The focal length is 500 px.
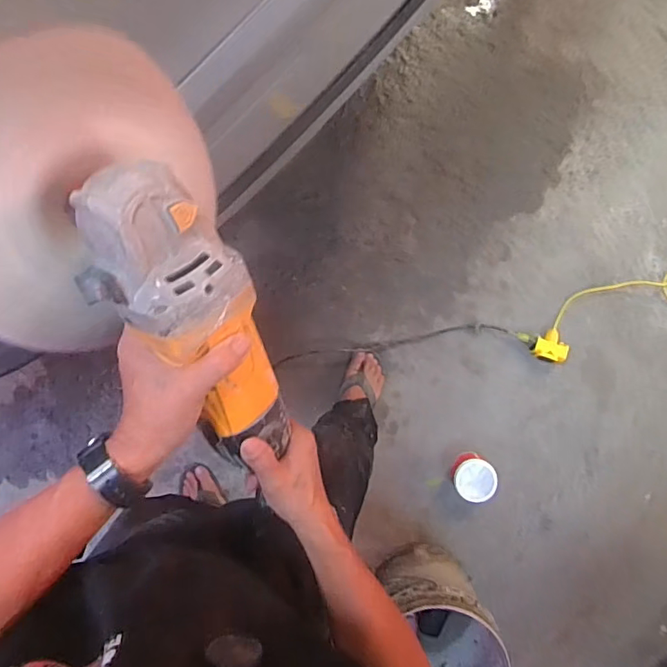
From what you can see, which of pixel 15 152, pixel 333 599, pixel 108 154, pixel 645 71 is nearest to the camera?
pixel 15 152

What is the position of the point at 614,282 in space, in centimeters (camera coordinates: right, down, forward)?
(70.7, -12.7, 124.7)

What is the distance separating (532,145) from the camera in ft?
4.173

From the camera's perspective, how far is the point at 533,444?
1.295m

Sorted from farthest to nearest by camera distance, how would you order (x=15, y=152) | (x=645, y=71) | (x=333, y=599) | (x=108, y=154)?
(x=645, y=71), (x=333, y=599), (x=108, y=154), (x=15, y=152)

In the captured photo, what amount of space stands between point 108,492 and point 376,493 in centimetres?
102.9

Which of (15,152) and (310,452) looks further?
(310,452)

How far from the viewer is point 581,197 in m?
1.265

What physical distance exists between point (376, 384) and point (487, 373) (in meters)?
0.293

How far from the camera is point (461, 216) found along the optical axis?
129.1 cm

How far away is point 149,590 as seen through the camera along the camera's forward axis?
0.359 metres

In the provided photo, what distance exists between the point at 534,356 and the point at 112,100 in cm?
114.7

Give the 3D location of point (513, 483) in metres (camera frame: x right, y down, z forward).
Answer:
(0.476, 0.396, 1.311)

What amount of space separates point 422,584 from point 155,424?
0.901m

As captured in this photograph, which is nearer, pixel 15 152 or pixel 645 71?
pixel 15 152

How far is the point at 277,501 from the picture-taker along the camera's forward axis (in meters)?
0.468

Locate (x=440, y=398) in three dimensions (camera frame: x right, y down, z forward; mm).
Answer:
(283, 174, 1317)

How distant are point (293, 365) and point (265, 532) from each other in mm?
714

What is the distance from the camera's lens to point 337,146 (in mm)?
1280

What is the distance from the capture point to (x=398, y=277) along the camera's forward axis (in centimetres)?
130.5

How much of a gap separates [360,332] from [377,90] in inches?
24.47

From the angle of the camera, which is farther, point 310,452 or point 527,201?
point 527,201

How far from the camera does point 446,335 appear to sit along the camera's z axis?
1.301 metres
